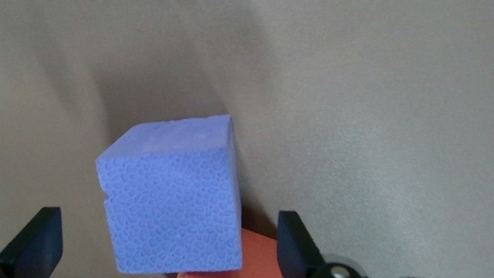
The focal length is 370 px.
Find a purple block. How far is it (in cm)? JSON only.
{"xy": [168, 176], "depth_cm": 16.1}
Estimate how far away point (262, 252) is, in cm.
20.8
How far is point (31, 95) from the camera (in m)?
0.229
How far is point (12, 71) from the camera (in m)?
0.227
